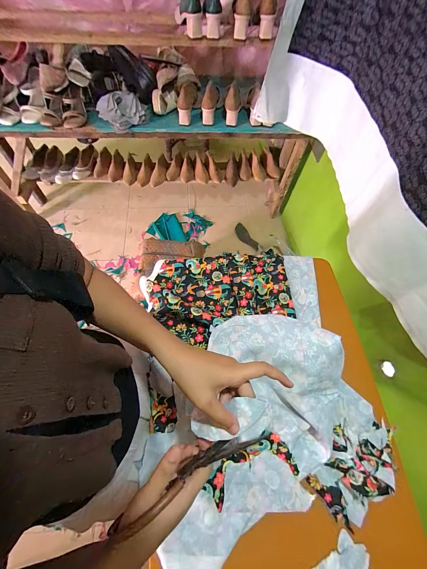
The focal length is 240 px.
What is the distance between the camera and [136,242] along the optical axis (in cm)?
153.6

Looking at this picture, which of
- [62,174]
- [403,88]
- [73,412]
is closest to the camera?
[73,412]

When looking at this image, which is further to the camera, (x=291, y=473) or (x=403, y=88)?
(x=403, y=88)

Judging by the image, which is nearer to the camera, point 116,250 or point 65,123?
point 65,123

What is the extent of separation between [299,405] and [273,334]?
13.9cm

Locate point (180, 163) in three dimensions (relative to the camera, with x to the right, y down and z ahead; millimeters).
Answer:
(-193, -697, 1398)

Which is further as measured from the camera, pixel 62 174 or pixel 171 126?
pixel 62 174

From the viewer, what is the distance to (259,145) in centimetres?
155.4

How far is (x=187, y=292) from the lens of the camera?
0.59 meters

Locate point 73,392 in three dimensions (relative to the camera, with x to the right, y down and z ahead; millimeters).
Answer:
(-135, 104, 233)

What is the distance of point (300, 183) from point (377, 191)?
666 mm

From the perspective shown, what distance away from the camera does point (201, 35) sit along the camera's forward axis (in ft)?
2.77

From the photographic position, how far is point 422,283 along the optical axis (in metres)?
0.61

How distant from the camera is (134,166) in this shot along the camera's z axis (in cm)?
141.1

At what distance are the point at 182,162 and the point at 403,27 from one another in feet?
3.30

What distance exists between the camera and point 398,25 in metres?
0.67

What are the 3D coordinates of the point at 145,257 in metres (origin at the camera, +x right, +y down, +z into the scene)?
(-0.316, -0.126, 1.126)

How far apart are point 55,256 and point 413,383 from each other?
959 millimetres

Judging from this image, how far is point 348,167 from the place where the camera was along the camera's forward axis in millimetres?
929

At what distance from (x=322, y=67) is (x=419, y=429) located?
1257 millimetres

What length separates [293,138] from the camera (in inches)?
44.02

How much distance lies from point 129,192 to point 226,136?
835mm

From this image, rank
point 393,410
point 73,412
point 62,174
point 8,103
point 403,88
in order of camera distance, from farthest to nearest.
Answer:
point 62,174 > point 8,103 > point 393,410 > point 403,88 > point 73,412
